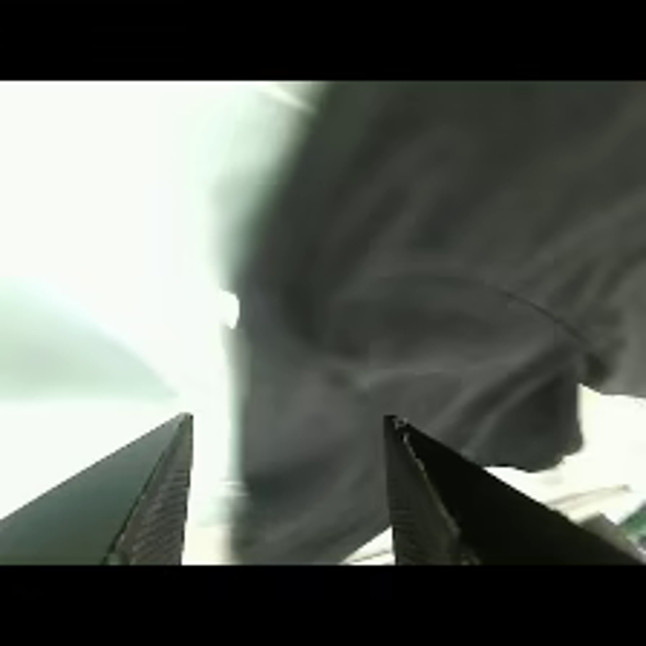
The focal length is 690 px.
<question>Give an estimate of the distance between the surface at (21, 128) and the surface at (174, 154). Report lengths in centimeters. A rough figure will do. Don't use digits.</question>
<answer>three centimetres</answer>
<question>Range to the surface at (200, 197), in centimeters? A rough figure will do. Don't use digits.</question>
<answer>fifteen centimetres</answer>
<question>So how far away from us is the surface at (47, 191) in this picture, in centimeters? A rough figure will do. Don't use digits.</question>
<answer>thirteen centimetres</answer>
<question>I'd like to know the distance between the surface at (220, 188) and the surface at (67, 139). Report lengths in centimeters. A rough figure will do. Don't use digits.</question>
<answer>four centimetres</answer>
